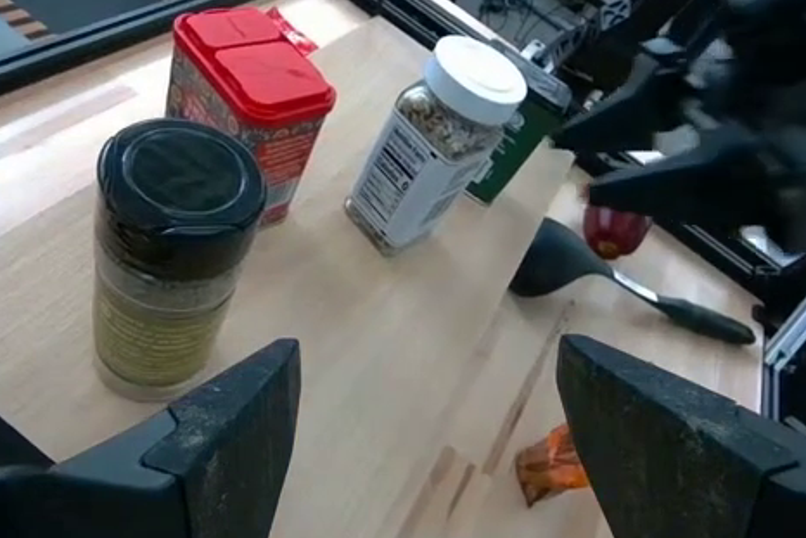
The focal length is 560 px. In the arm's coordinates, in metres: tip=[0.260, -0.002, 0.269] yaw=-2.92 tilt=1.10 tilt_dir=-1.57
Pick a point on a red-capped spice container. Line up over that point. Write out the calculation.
Red-capped spice container: pixel (251, 89)
Spot straight below the gripper: (262, 533)
Offset right in the picture ≈ -0.043 m
Offset up in the picture ≈ 0.134 m
Picture right, in the arm's axes = (cos(yaw), sin(yaw)) = (cos(-2.92), sin(-2.92)) = (-0.976, -0.220)
Picture up, in the arm's axes = (-sin(yaw), cos(yaw)) = (0.220, -0.976)
Move = offset right · picture right + offset up · picture up = -0.043 · (-0.976, -0.220) + 0.134 · (0.220, -0.976) = (0.071, -0.121) m
Goal = tip + move = (0.260, -0.002) + (0.071, -0.121) = (0.331, -0.123) m
Distance to move = √(0.071² + (-0.121)²) = 0.140 m
Lined up before the move (within 0.02 m)? 0.140 ≥ 0.02, so no
